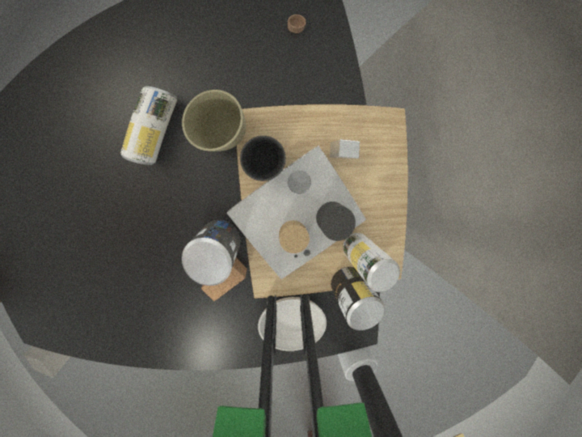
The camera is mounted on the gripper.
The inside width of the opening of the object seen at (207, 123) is 0.078 m.
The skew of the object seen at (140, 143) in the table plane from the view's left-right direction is 68°.
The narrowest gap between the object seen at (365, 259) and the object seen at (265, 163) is 0.174 m.
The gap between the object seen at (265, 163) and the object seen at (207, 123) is 0.014 m.
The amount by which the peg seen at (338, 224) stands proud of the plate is 0.044 m.
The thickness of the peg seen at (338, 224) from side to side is 0.055 m.
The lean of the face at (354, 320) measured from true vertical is 88°.
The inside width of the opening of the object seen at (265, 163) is 0.057 m.
